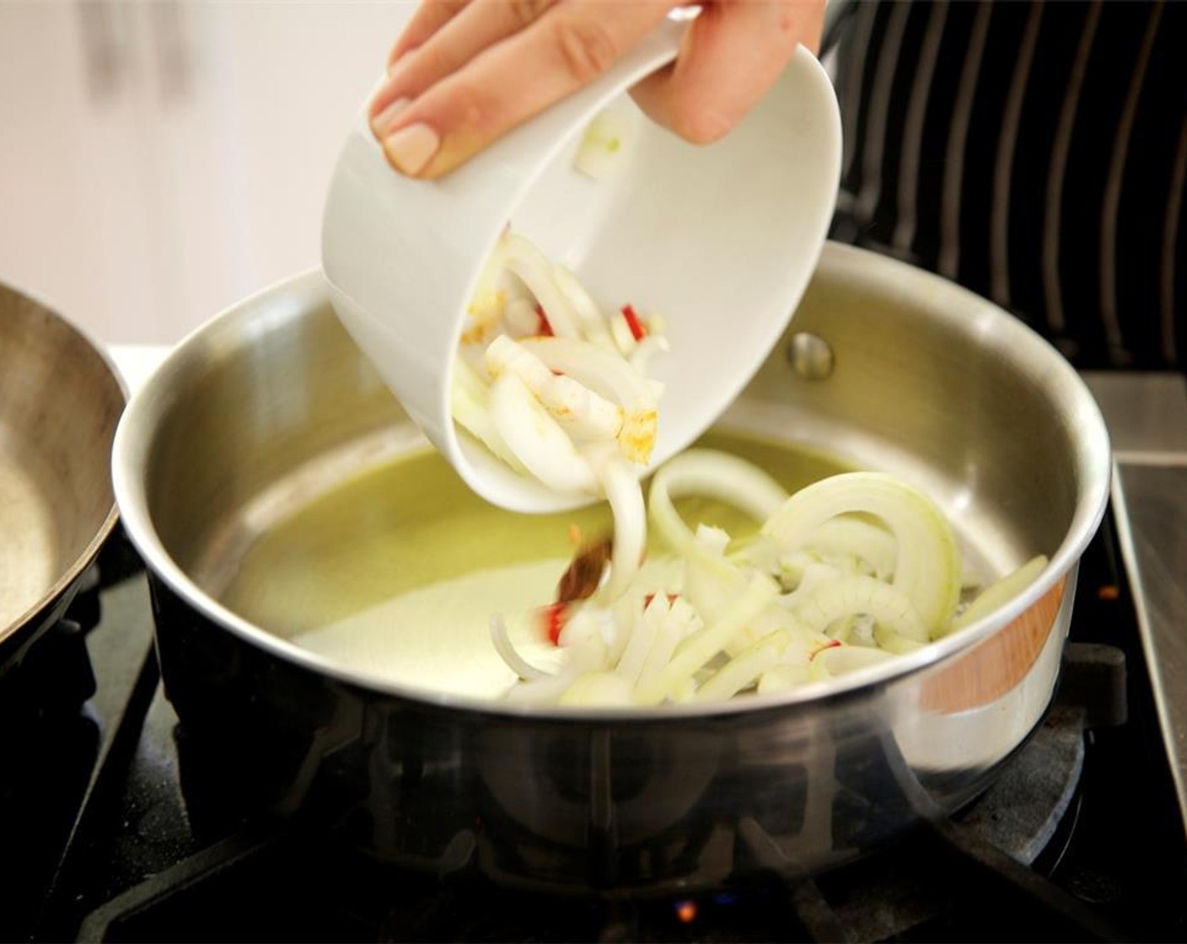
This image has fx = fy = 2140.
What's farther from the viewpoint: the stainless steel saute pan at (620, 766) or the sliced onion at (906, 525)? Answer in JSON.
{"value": "sliced onion"}
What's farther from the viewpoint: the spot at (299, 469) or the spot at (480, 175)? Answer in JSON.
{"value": "spot at (299, 469)"}
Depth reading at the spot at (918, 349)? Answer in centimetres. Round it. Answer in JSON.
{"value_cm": 73}
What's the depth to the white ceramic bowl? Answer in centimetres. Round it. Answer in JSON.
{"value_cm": 72}
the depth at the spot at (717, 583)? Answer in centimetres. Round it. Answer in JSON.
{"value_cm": 64}
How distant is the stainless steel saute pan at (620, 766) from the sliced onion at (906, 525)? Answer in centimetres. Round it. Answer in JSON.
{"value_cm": 17}
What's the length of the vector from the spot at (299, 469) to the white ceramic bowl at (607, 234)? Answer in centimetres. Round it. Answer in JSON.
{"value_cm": 14}
